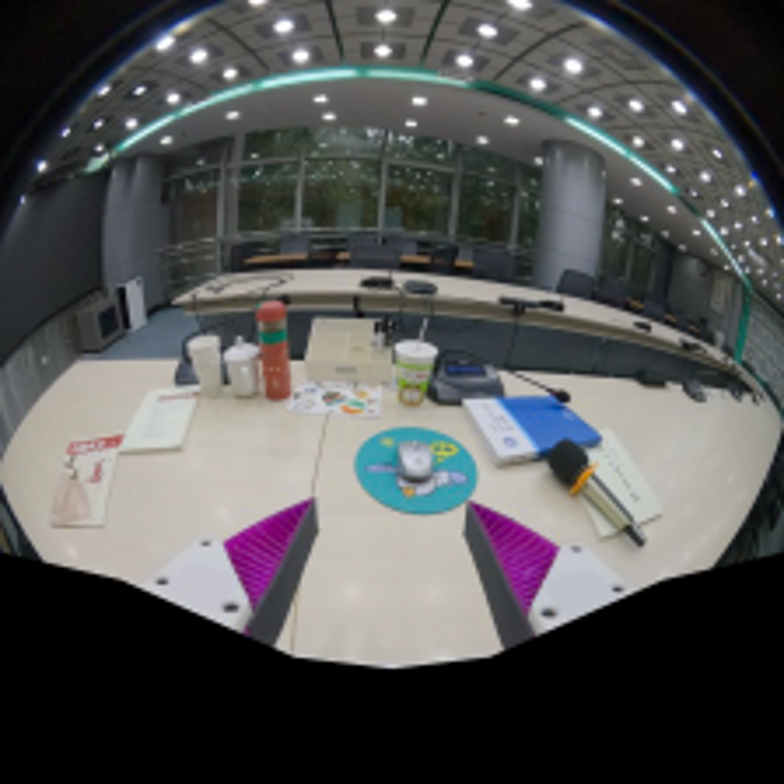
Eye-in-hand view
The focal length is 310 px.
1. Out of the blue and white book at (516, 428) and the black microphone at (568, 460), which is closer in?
black microphone
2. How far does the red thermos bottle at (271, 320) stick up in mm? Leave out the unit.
218
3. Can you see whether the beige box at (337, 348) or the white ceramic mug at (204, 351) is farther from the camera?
beige box
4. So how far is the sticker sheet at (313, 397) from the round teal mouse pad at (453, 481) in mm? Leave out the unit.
385
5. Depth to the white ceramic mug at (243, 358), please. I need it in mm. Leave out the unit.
628
